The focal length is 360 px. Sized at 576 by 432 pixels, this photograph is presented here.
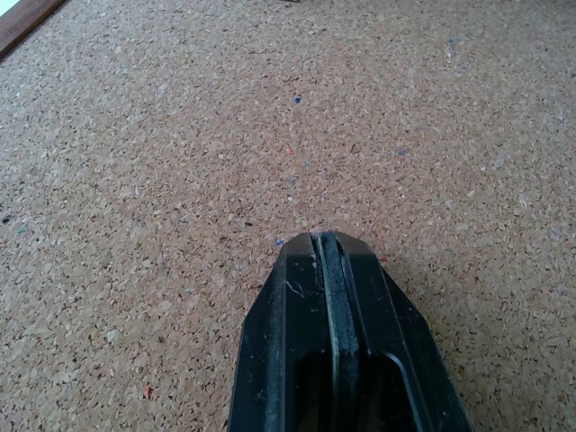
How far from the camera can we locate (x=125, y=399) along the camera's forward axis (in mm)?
88

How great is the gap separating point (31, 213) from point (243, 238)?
2.81 inches

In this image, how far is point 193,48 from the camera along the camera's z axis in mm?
155

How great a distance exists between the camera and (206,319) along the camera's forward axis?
0.321 feet

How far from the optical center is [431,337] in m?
0.064

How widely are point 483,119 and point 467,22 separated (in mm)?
62

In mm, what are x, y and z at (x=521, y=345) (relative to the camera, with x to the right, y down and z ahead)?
(63, 34, 94)

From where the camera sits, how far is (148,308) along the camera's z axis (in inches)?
3.92

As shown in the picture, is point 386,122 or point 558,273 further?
point 386,122

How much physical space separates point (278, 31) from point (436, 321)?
137mm

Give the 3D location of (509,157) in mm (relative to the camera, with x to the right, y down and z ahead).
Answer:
(79, -22, 125)

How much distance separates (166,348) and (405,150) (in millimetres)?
100

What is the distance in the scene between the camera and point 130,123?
0.440 feet

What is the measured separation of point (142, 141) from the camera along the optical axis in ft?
0.425

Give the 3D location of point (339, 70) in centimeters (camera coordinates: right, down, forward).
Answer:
(2.2, -6.1, 14.7)

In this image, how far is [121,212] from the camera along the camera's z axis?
11.5 centimetres

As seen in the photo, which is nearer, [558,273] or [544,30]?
[558,273]

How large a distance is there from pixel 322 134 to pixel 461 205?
0.175 feet

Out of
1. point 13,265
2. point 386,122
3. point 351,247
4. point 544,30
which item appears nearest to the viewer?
point 351,247

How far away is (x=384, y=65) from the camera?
14.8 cm

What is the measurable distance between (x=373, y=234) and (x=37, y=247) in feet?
0.344

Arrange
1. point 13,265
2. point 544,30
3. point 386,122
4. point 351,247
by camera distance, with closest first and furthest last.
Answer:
point 351,247 → point 13,265 → point 386,122 → point 544,30

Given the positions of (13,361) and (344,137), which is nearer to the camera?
(13,361)
